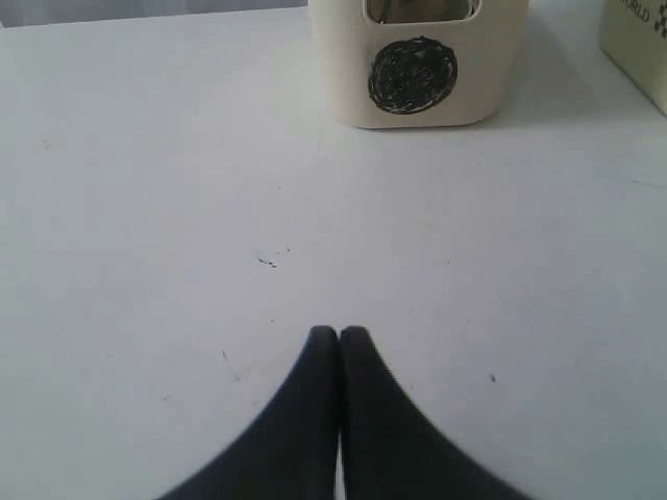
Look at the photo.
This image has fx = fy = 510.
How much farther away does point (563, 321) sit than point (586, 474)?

0.057 m.

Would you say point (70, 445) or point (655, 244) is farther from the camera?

Point (655, 244).

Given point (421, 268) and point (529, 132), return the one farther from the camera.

Point (529, 132).

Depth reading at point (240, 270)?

0.300 m.

